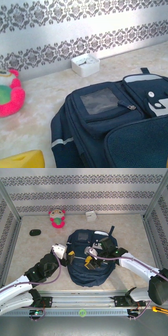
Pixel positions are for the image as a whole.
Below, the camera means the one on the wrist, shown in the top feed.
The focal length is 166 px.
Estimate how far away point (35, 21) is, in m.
0.512
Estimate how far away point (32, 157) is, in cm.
8.1
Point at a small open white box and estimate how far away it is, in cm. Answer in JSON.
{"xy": [85, 64], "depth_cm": 60.1}
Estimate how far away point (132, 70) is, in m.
0.624
